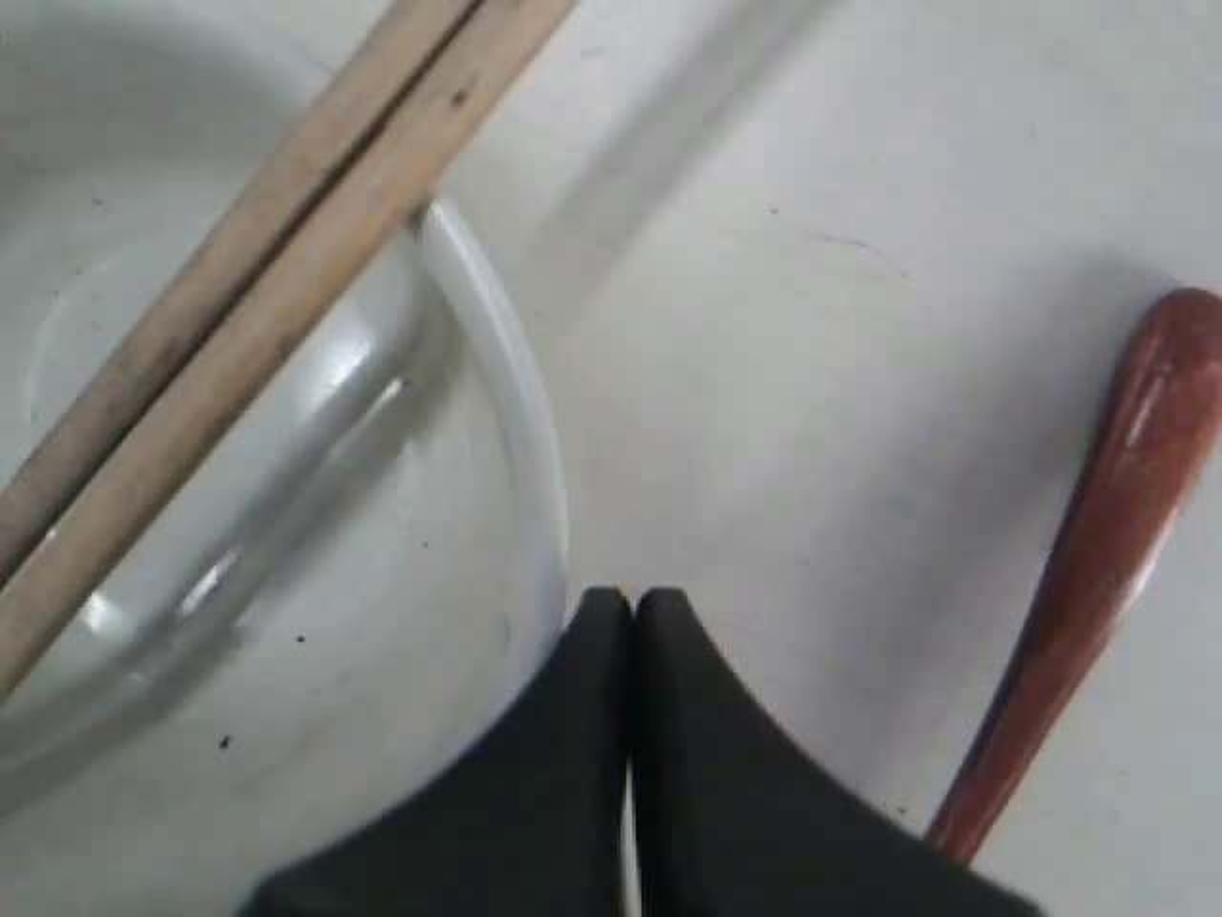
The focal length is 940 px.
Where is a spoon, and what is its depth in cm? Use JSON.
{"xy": [1098, 554], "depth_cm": 14.4}
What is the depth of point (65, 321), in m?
0.156
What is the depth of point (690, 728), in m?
0.082
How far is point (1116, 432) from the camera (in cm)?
14.3
